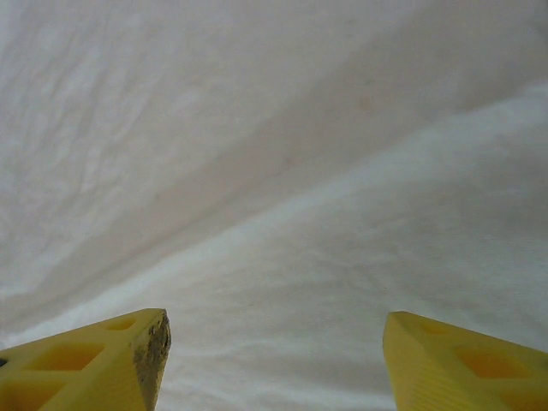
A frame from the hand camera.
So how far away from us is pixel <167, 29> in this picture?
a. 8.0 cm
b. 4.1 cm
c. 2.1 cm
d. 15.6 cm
d
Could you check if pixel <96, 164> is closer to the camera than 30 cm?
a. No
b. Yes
b
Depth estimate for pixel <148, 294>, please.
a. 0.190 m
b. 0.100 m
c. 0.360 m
a
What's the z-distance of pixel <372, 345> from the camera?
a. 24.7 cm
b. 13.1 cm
b
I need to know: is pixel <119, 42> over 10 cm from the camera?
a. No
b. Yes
b
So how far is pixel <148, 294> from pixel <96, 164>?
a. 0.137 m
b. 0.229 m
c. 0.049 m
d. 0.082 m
d
